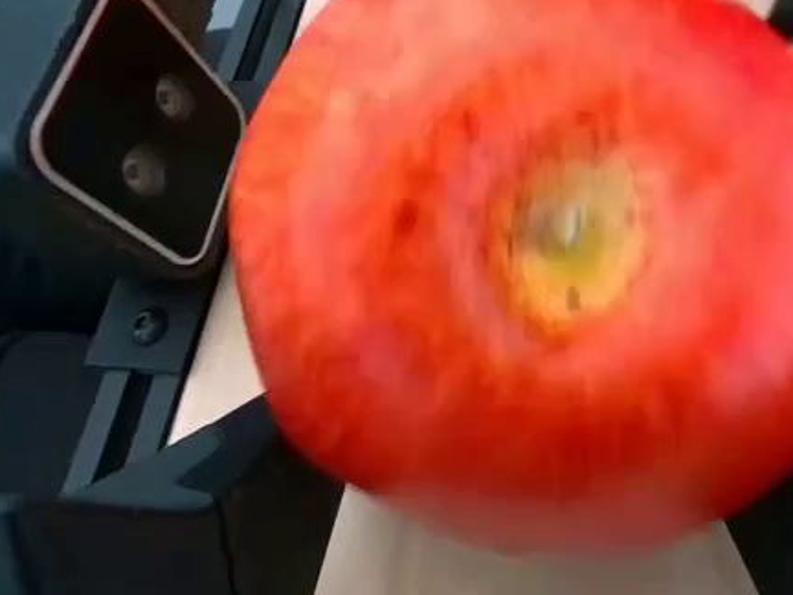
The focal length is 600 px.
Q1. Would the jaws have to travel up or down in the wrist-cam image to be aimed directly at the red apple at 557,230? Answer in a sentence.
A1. In the wrist camera image, pointing straight at the red apple at 557,230 requires the gripper to move up.

